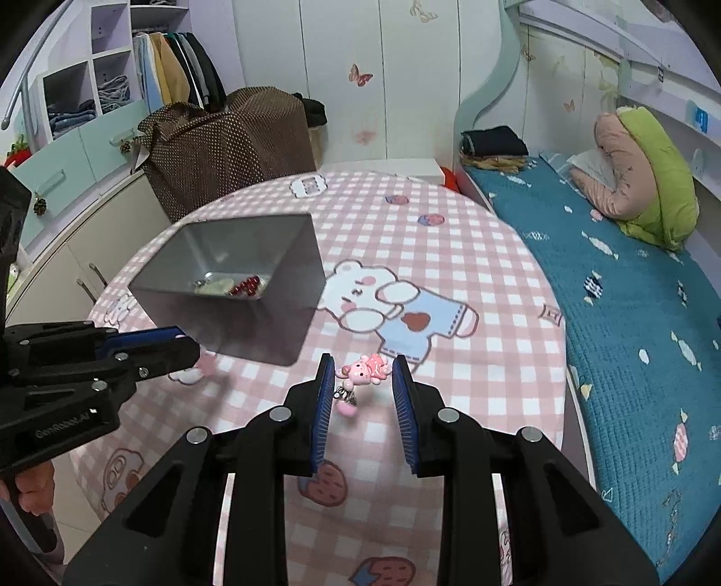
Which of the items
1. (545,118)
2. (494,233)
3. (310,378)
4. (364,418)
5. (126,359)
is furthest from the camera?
(545,118)

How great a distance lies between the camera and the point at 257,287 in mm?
231

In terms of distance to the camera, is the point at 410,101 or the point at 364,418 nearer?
the point at 364,418

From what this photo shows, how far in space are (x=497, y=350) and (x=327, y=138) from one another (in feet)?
4.93

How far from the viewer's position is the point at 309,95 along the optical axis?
1.18m

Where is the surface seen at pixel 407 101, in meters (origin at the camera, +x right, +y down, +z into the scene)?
(0.246, -0.996, 1.183)

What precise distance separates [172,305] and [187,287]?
9.7 cm

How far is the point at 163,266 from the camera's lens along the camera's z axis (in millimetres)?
211

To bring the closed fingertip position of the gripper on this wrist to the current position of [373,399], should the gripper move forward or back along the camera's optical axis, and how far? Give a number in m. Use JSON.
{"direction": "forward", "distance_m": 0.036}

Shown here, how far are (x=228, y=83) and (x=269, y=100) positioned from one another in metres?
0.59

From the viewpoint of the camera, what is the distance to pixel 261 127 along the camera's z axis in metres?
0.75

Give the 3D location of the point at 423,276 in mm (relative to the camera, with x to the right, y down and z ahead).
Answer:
(56, -15, 241)

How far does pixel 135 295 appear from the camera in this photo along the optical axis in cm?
17.0

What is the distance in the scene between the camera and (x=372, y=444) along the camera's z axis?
14.3cm

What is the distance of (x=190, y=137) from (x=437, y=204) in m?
0.84

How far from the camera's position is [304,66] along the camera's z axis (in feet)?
3.48

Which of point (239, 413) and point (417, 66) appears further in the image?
point (417, 66)

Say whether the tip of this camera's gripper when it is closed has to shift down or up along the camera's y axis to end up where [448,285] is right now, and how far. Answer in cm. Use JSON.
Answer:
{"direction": "up", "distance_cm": 4.3}

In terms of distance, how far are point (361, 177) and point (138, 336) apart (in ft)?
1.27

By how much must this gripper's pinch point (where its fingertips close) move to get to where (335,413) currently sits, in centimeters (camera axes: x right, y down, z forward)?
(-1.7, 3.7, 3.1)

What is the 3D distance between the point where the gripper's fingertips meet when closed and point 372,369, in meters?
0.005

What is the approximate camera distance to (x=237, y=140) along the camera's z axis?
0.68 meters

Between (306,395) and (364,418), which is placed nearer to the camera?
(306,395)

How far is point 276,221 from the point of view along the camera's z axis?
0.688ft

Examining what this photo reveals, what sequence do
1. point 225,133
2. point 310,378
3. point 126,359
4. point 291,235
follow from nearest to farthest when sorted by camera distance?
point 126,359 → point 310,378 → point 291,235 → point 225,133

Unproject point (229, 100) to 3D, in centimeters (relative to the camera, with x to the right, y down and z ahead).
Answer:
(-67.3, -99.3, 106.3)

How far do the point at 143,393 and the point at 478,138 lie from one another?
4.701ft
